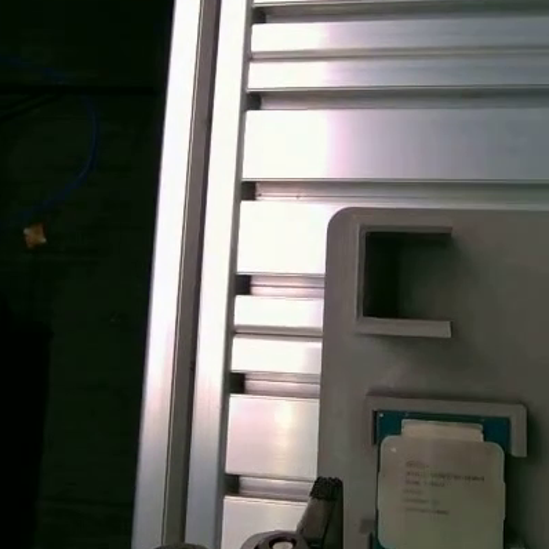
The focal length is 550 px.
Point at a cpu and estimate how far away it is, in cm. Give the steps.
Location: (440, 486)
Endpoints: (377, 486), (505, 486)
Size in pixels = 505 - 377 = 128 px
Actual size ≈ 4.6 cm
Distance from the camera = focal length * actual size / size in pixels = 550 * 4.6 / 128 = 19.8 cm
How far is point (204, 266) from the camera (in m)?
0.220
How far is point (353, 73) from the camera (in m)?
0.226
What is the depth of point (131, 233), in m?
1.098
